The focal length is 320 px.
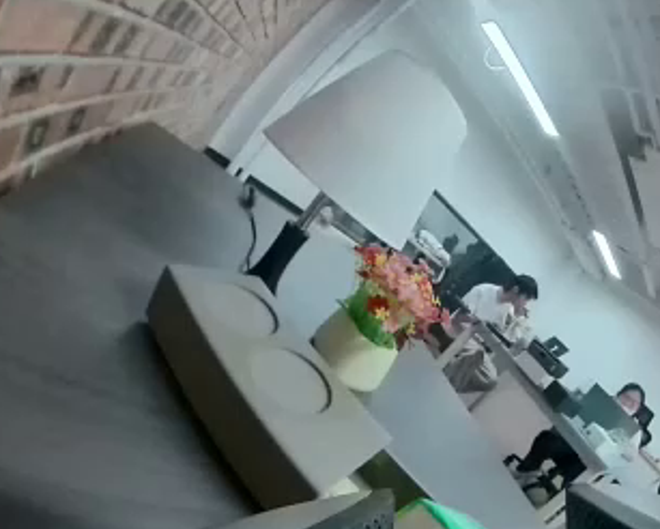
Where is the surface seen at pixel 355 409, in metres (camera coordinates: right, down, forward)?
(0.018, 0.138, 0.299)

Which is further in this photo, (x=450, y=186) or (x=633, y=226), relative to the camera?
(x=450, y=186)

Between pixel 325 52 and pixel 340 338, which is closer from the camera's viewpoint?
pixel 340 338

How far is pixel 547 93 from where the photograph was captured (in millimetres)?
2528

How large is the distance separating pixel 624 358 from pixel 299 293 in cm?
425.7

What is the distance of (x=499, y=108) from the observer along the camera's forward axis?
9.515 feet

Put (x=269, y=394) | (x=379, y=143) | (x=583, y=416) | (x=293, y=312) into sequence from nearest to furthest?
(x=269, y=394)
(x=379, y=143)
(x=293, y=312)
(x=583, y=416)

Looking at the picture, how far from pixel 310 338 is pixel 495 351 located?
4.677 feet

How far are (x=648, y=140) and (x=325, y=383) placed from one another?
2.89 meters

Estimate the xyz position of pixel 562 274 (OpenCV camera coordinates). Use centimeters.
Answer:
(314.7, 4.3, 371.8)

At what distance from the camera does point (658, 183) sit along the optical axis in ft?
5.36

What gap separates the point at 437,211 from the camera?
3973 millimetres

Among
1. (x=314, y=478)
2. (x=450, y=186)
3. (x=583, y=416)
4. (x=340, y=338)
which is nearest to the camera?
(x=314, y=478)

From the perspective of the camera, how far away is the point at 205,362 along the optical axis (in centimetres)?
27.0

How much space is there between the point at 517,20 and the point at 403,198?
9.928 feet

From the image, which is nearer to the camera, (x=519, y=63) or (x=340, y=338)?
(x=340, y=338)

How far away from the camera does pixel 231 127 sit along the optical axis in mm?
3351

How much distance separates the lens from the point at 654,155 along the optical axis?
1.52 meters

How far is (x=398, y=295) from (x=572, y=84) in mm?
2985

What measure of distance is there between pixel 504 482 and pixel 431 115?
611 millimetres

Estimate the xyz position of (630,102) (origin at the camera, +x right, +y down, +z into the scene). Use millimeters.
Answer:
(1851, -1238, 1481)

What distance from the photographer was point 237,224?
69.0cm

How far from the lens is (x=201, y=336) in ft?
0.91
